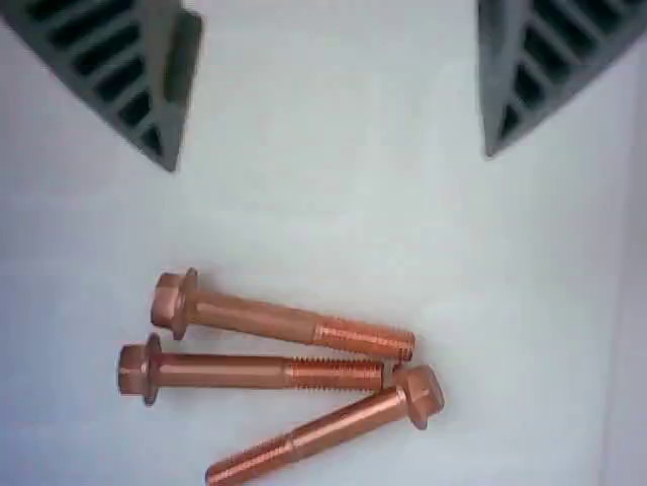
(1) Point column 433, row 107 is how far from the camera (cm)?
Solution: about 24.2 centimeters
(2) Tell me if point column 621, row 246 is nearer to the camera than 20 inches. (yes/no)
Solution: yes
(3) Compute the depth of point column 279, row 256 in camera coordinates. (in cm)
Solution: about 24.0 centimeters
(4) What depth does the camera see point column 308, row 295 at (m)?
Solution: about 0.237 meters
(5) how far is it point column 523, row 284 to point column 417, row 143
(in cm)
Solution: about 9.1 centimeters
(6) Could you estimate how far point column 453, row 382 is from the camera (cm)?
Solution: about 22.9 centimeters
